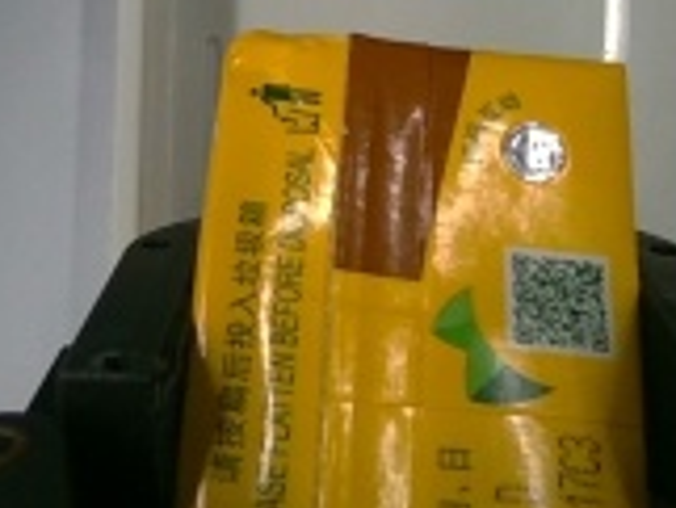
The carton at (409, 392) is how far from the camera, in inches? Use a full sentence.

From the lens, the carton at (409, 392) is about 3.1 inches away.

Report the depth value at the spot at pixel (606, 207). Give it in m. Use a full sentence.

The camera is separated from the spot at pixel (606, 207) by 0.085 meters.

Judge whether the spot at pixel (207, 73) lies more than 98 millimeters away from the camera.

yes

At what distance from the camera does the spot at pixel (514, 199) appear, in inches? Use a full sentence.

The z-distance from the camera to the spot at pixel (514, 199) is 3.3 inches.

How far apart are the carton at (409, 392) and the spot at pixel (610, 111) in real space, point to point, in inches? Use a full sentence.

From the carton at (409, 392) to the spot at pixel (610, 111) it is 1.3 inches.

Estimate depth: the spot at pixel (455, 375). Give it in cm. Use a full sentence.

In this image, the depth of the spot at pixel (455, 375) is roughly 7.9 centimeters.

